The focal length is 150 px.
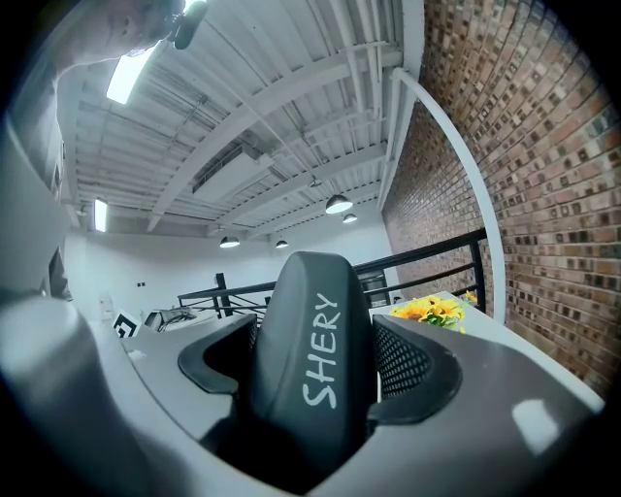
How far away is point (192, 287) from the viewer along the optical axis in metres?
3.566

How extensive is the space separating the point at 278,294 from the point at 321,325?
0.033 m

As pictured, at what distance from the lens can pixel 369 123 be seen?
4.983 ft

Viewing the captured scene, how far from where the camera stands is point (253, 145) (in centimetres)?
186.8

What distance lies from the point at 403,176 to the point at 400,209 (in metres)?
1.003

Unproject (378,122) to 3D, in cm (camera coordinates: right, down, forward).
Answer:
(113.9, -208.4, 192.2)

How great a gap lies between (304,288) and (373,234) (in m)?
5.863

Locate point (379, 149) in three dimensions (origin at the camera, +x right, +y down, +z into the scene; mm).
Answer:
(1339, -1879, 2429)

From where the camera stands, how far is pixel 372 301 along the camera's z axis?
5.871 metres

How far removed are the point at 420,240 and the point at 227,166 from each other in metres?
3.452

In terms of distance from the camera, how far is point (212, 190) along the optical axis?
2.272 meters

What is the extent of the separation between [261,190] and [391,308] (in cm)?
368.4

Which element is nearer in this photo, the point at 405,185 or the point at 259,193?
the point at 405,185

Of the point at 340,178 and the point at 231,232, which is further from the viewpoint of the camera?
the point at 231,232

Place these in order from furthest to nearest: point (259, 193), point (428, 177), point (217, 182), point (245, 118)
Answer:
point (259, 193) → point (217, 182) → point (428, 177) → point (245, 118)

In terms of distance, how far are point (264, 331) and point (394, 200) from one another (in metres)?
4.010

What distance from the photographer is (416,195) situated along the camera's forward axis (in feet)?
6.374

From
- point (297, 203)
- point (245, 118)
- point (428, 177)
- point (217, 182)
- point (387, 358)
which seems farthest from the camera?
point (297, 203)

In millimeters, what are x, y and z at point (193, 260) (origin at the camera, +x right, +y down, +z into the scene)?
(-3678, 478, 3808)

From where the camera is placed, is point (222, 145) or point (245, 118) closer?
point (245, 118)

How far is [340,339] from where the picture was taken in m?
0.059

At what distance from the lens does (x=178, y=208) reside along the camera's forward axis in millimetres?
2833

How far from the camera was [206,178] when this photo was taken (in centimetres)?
203.7
